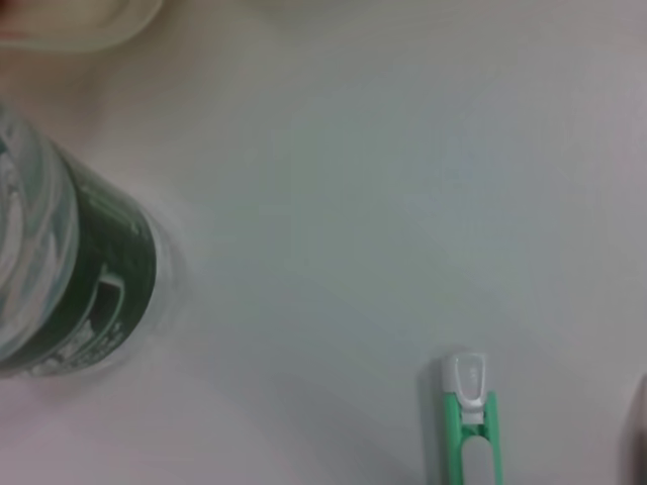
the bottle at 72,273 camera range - 0.13 metres
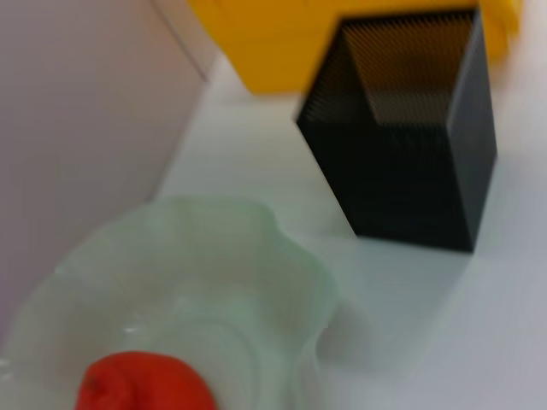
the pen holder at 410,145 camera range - 0.21 metres
